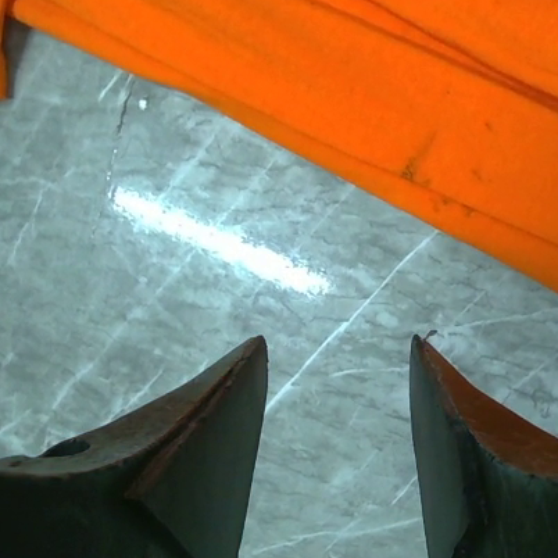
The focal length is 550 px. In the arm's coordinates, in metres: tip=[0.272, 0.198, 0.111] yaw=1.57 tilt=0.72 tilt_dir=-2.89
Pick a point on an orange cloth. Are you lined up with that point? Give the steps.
Orange cloth: pixel (455, 79)
Spot straight below the gripper: (393, 286)
Offset right in the picture ≈ 0.026 m
Offset up in the picture ≈ 0.087 m
Picture right, in the arm's axes = (cos(yaw), sin(yaw)) = (cos(1.57), sin(1.57)) = (0.001, 1.000)
Picture up, in the arm's axes = (-sin(yaw), cos(yaw)) = (-1.000, 0.001)
Move = offset right × picture right + offset up × picture up = 0.026 × (0.001, 1.000) + 0.087 × (-1.000, 0.001) = (-0.087, 0.026) m
Goal = tip + move = (0.272, 0.198) + (-0.087, 0.026) = (0.185, 0.224) m
Length of the move = √((-0.087)² + 0.026²) = 0.091 m
Lined up (within 0.02 m)? 0.091 ≥ 0.02, so no
